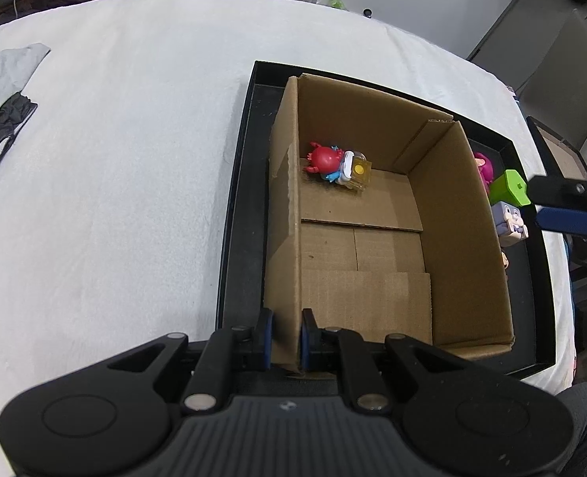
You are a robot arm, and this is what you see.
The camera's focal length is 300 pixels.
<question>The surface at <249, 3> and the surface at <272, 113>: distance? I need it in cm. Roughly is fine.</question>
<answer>about 31 cm</answer>
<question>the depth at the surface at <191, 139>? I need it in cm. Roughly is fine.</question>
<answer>about 28 cm</answer>
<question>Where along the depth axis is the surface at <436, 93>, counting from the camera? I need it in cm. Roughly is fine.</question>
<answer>about 41 cm</answer>
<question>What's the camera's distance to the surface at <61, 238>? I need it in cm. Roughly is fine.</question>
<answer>about 22 cm</answer>
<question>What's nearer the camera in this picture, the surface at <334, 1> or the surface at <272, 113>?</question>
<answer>the surface at <272, 113></answer>
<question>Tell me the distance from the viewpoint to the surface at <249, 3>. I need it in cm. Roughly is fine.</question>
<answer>about 41 cm</answer>
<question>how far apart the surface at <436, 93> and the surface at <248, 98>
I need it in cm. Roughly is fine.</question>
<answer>about 33 cm</answer>
